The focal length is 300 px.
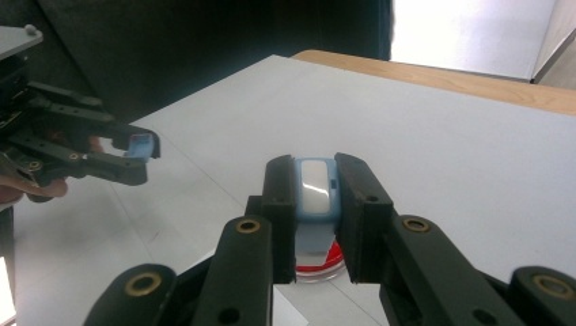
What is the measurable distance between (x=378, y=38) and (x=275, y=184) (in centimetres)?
141.4

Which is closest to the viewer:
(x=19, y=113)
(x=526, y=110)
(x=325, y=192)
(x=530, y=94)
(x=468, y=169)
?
(x=325, y=192)

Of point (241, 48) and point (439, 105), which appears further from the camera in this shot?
point (241, 48)

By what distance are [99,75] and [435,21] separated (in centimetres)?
154.7

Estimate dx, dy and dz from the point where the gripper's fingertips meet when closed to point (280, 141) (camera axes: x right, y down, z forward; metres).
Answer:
(-0.017, -0.032, 0.255)

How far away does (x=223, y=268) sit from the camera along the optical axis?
5.6 centimetres

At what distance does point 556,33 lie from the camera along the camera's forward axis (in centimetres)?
138.7

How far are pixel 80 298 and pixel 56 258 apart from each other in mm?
71

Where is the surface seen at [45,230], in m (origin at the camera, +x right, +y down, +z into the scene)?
(-0.266, 0.075, 0.322)

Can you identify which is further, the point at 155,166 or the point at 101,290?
the point at 155,166

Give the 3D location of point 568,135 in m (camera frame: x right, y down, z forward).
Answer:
(0.268, -0.026, 0.279)

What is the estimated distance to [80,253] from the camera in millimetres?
285

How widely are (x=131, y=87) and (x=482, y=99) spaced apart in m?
1.15

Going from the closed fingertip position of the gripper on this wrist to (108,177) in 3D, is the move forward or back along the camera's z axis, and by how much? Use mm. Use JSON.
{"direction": "forward", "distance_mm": 103}

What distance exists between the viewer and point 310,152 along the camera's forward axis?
339 mm

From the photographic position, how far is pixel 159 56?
1134 millimetres

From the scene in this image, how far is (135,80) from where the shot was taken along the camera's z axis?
44.00 inches

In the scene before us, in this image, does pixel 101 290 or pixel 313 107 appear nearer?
pixel 101 290

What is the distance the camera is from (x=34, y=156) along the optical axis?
0.20 m

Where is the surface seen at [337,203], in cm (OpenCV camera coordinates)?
(1.5, 1.2, 8.8)

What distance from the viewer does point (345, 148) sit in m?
0.33

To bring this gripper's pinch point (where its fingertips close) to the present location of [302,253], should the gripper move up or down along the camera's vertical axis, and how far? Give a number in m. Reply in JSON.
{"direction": "down", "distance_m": 0.025}

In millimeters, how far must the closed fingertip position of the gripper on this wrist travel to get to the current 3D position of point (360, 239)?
41

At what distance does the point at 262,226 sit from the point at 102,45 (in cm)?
121.4

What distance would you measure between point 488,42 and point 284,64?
1327 mm

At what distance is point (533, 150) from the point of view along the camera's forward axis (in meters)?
0.27

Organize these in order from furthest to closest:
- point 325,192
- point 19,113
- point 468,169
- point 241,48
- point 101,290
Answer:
point 241,48
point 468,169
point 101,290
point 19,113
point 325,192
